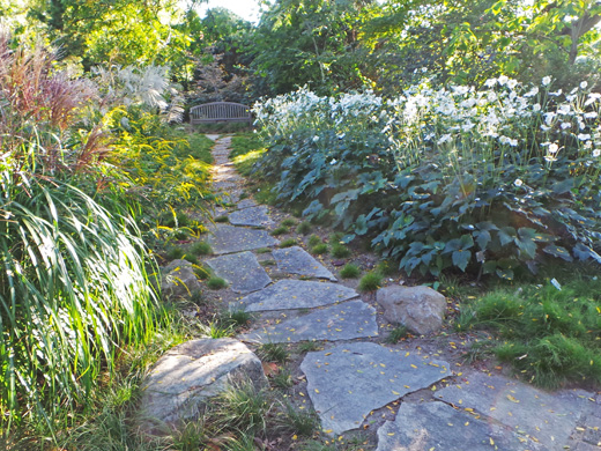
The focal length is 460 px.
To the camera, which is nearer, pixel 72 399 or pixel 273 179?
pixel 72 399

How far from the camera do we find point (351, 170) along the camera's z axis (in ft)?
14.5

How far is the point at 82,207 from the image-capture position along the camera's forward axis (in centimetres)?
205

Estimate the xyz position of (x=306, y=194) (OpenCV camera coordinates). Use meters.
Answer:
(0.07, -0.34, 5.11)

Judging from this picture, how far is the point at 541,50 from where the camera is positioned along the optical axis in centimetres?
497

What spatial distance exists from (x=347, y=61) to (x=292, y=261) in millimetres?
6842

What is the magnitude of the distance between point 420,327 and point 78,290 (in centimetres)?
175

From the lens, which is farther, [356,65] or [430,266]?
[356,65]

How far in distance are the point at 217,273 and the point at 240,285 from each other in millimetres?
277

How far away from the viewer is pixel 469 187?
122 inches

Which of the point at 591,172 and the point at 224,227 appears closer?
the point at 591,172

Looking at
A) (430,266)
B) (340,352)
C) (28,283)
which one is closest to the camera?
(28,283)

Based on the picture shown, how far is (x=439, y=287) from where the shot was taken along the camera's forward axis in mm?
3027

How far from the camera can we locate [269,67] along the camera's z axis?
12.3 m

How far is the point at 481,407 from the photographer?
6.32 feet

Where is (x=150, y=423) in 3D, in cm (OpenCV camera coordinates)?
(-55, 72, 168)

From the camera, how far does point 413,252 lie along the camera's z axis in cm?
317

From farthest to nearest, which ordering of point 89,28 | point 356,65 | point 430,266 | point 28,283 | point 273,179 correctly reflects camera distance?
point 356,65 → point 89,28 → point 273,179 → point 430,266 → point 28,283

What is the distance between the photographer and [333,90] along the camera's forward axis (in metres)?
9.83

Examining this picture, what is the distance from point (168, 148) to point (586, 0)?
169 inches

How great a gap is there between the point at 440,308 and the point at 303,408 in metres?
1.15

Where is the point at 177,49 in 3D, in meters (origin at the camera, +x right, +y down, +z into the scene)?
(-2.37, -3.39, 8.83)

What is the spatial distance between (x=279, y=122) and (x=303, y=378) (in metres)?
5.52
